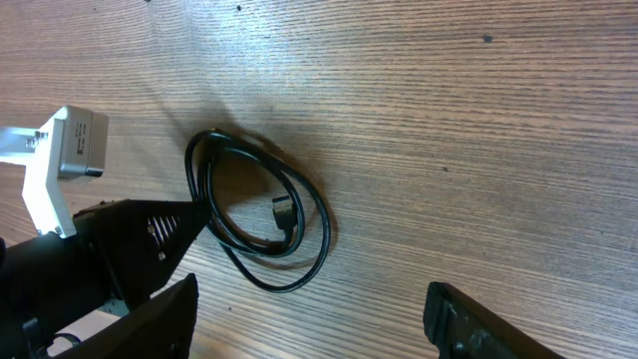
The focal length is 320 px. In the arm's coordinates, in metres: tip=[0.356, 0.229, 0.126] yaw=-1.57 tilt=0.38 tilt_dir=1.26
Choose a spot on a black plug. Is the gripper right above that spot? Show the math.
Black plug: pixel (284, 208)
Going straight down, the gripper lands at: (389, 172)
Gap right in the picture ~ -0.075 m
Gap up in the picture ~ -0.035 m
Picture right, in the arm's axes = (cos(yaw), sin(yaw)) = (cos(-1.57), sin(-1.57)) = (0.001, -1.000)
Picture up, in the arm's axes = (-sin(yaw), cos(yaw)) = (1.000, 0.001)
Move = gap right * picture right + gap up * picture up = -0.075 * (0.001, -1.000) + (-0.035) * (1.000, 0.001) = (-0.035, 0.075) m
New position = tip + move = (0.356, 0.229) + (-0.035, 0.075) = (0.321, 0.304) m
Distance to move = sqrt((-0.035)**2 + 0.075**2) = 0.083 m
Lined up (within 0.02 m)? 0.083 >= 0.02, so no
